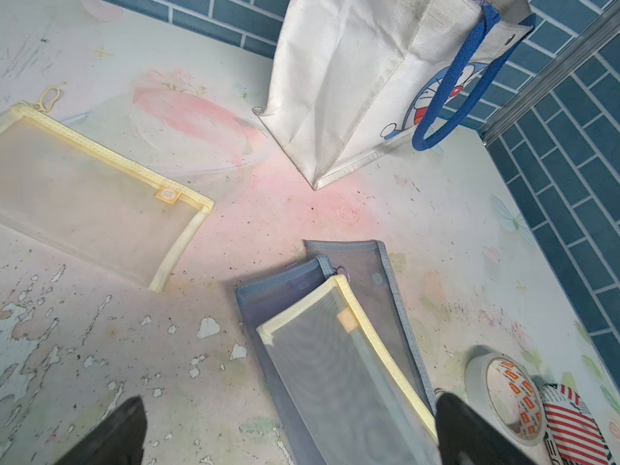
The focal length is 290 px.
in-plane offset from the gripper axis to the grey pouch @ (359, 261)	3.5 inches right, then 4.7 inches down
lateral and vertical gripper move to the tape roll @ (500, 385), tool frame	10.5 inches right, then 9.6 inches down
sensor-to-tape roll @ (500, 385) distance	14.7 inches
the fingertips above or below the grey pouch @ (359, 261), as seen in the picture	below
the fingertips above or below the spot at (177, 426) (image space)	above
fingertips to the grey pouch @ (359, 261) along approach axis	10.4 inches
